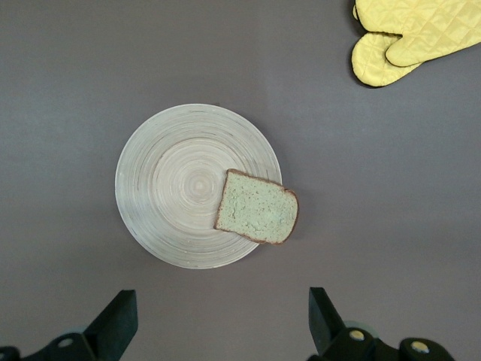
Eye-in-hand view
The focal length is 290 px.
Q1. If the camera were pointing due north, would the yellow quilted oven mitt near (x=437, y=28) be east or west of the bread near (x=258, y=210)?
A) east
B) west
A1. A) east

Q2. If the robot collected items in top-down order as shown in the photo, which of the yellow quilted oven mitt near (x=437, y=28) or the bread near (x=258, y=210) would be collected earlier?
A) the yellow quilted oven mitt
B) the bread
A2. A) the yellow quilted oven mitt

Q3. Sorting by position in the frame with the highest in the image listed first, which of the bread near (x=258, y=210) or the yellow quilted oven mitt near (x=437, y=28) comes first?
A) the bread
B) the yellow quilted oven mitt
A3. B) the yellow quilted oven mitt

Q4. Which arrow key, left or right, moves a cursor on this image from the yellow quilted oven mitt near (x=437, y=28) toward the bread near (x=258, y=210)?
A) left
B) right
A4. A) left

